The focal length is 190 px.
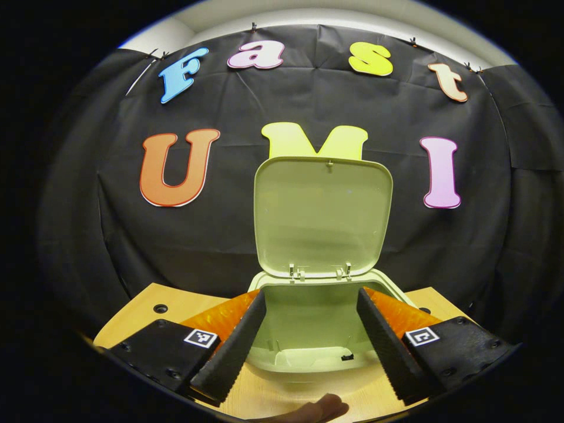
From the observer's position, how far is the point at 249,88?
0.51m

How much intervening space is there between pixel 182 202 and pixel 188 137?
0.24m

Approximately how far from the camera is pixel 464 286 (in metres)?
0.41

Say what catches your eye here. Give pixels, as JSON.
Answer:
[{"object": "bin", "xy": [316, 317]}]

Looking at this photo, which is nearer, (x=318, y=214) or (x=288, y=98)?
(x=318, y=214)

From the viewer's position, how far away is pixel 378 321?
85 millimetres

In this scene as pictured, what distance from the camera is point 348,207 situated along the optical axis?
0.719ft

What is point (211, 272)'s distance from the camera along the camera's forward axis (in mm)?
566

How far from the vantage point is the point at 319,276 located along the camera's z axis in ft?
0.81

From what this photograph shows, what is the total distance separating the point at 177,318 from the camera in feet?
1.29

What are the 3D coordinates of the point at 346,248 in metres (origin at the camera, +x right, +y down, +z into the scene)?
(0.085, 0.057, 0.234)

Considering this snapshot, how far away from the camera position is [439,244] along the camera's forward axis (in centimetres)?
47.9

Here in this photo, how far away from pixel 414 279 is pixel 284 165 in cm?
66.2

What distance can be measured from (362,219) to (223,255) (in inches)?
18.36

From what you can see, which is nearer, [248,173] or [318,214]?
[318,214]

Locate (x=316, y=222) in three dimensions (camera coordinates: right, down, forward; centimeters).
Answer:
(4.3, 1.5, 22.7)

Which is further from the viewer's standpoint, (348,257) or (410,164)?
(410,164)

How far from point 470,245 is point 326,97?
0.80 meters
